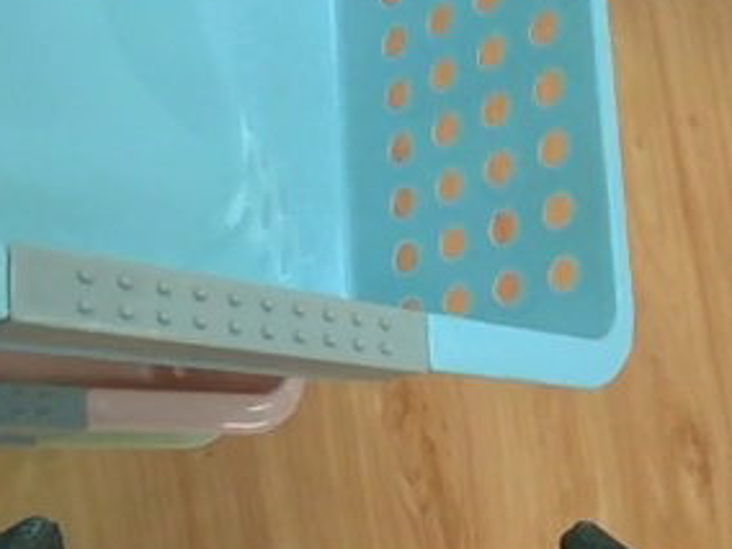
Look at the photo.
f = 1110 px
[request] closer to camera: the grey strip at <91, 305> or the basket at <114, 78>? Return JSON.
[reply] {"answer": "grey strip"}
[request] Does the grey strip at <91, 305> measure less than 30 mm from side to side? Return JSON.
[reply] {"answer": true}
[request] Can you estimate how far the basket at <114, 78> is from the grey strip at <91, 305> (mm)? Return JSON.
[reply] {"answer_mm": 127}
